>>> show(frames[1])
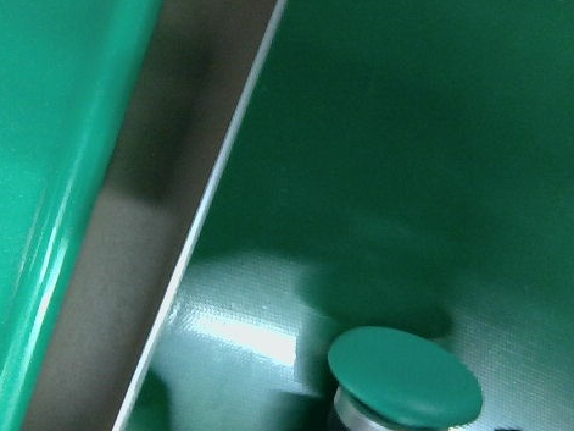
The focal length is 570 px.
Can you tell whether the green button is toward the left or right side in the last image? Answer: right
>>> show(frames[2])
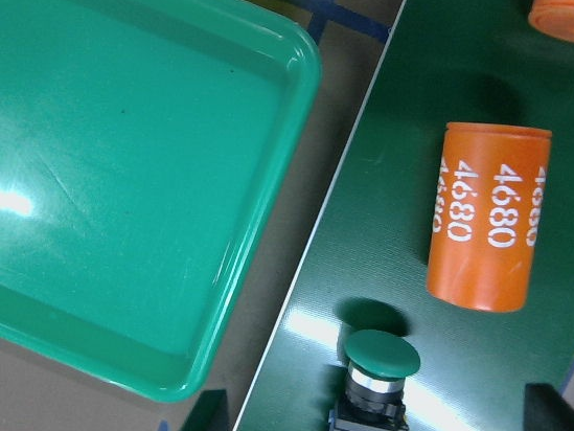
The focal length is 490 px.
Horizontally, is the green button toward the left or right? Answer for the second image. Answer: right
